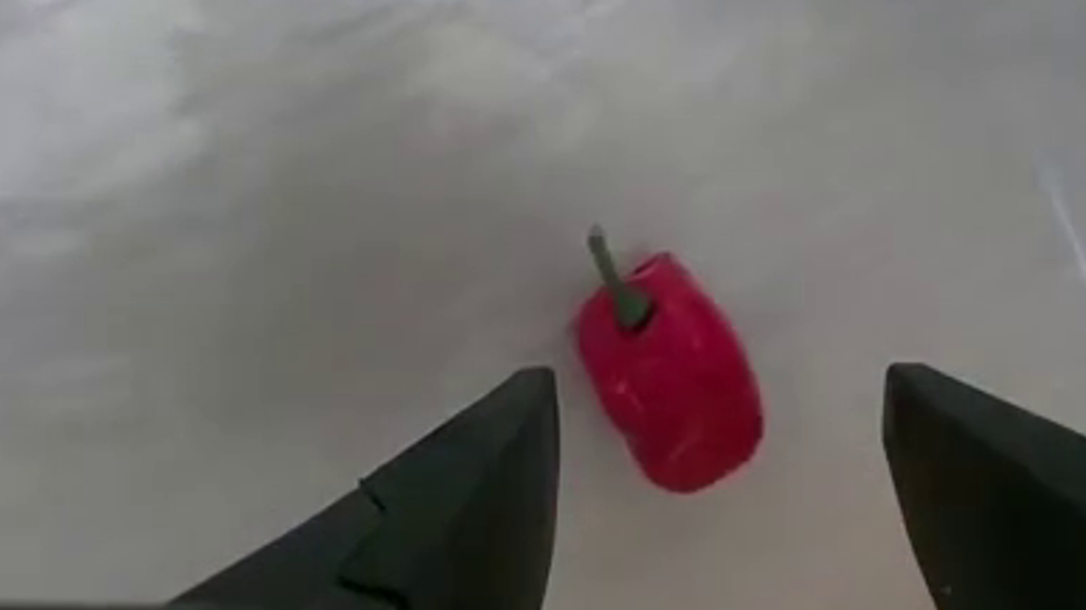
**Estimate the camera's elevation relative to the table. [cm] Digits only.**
13.4

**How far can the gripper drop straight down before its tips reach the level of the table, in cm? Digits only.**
4.0

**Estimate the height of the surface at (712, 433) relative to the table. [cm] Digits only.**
1.9

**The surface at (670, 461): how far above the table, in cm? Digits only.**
1.7

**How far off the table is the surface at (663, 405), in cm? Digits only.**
1.9

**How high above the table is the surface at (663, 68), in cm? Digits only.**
0.0

